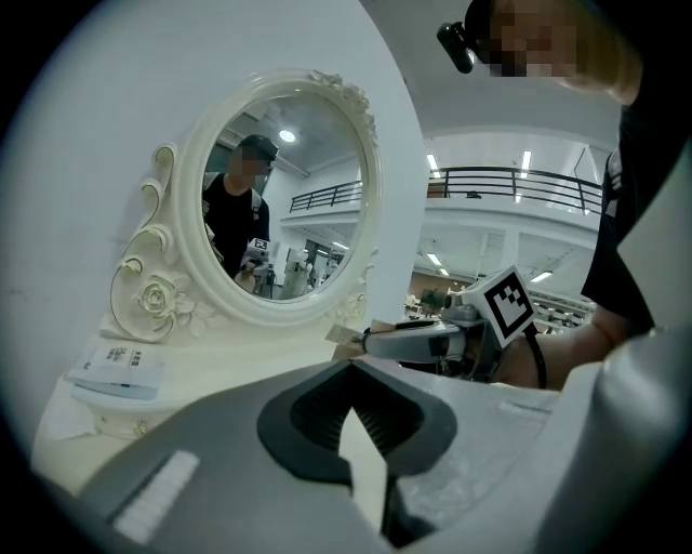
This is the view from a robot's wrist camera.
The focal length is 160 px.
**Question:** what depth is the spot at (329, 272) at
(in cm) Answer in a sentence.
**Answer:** The depth of the spot at (329, 272) is 48.3cm.

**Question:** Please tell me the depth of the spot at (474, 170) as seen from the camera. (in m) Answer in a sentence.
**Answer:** The camera sees the spot at (474, 170) at a depth of 2.402m.

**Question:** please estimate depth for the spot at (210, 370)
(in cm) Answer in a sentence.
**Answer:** The spot at (210, 370) appears at a camera distance of 19.4cm.

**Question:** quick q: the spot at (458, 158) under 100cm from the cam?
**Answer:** No.

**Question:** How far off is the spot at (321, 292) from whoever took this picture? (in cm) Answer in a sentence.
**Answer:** From where the picture was taken, the spot at (321, 292) is about 46.1cm away.

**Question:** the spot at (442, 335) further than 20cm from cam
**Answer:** No.

